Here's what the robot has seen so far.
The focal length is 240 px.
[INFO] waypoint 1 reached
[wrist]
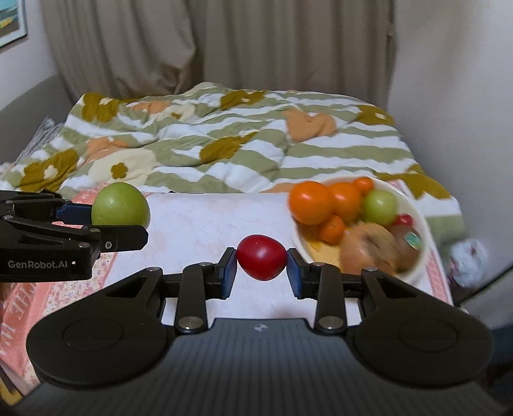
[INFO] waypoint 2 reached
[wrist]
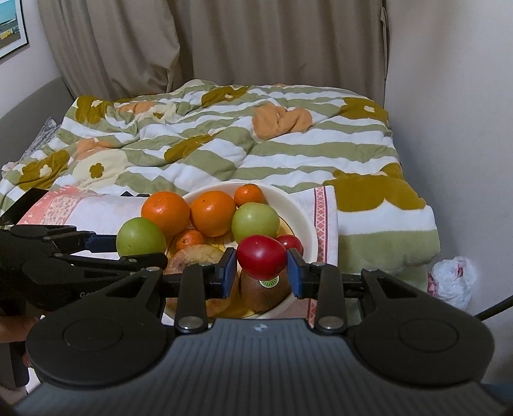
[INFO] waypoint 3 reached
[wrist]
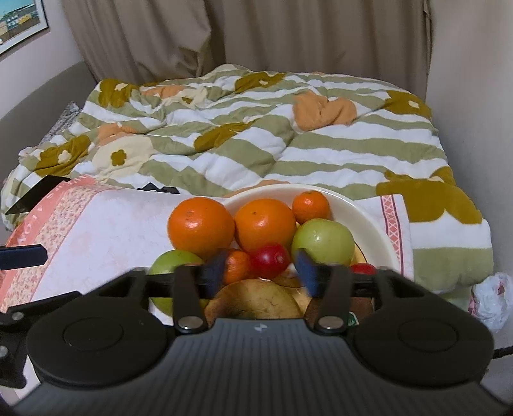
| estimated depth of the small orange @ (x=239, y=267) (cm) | 20 |
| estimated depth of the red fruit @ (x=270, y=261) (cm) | 19 |
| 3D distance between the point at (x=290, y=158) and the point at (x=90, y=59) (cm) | 165 |
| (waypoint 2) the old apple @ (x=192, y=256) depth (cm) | 21 |
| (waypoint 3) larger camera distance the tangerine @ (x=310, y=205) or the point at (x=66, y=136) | point at (x=66, y=136) |
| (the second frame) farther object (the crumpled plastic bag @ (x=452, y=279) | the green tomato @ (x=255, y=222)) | crumpled plastic bag |
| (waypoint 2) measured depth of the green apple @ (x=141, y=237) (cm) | 21 |
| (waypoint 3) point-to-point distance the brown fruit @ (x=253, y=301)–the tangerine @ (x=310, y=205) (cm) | 11 |
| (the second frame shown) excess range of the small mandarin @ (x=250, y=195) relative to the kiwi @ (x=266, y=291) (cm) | 9 |
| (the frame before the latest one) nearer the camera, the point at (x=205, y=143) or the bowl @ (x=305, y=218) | bowl @ (x=305, y=218) |
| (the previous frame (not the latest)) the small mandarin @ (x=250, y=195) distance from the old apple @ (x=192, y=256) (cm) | 11 |
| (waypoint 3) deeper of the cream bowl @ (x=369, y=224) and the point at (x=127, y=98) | point at (x=127, y=98) |
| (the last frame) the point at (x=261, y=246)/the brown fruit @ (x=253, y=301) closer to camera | brown fruit @ (x=253, y=301) |
